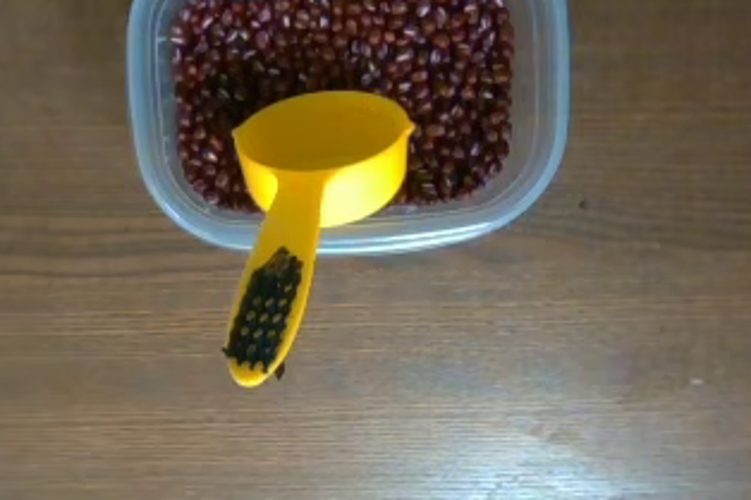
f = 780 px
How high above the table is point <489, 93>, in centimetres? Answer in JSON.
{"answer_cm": 4.4}
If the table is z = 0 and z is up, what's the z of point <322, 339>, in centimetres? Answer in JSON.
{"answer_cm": 0.0}
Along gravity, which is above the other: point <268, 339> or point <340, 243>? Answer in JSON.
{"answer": "point <268, 339>"}
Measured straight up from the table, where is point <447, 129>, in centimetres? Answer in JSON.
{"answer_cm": 4.3}
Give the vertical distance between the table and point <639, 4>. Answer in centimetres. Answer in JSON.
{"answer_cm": 0.0}
